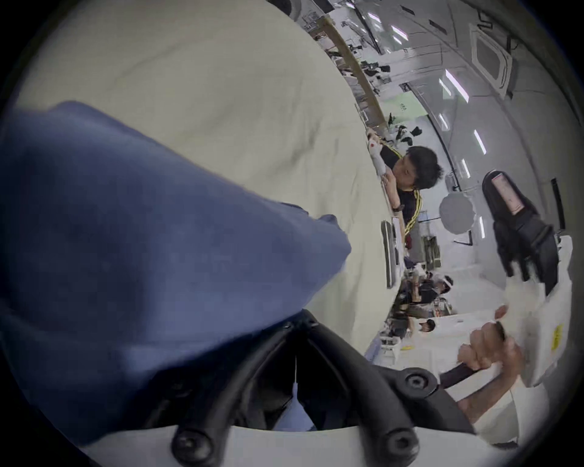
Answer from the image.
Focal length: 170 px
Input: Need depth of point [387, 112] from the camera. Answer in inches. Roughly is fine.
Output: It's 138 in away.
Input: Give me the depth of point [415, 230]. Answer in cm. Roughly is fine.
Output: It's roughly 294 cm from the lens.
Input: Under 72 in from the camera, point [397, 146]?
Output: no
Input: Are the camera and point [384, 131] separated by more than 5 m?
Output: no
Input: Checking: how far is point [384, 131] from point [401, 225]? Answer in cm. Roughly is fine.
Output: Around 379 cm.
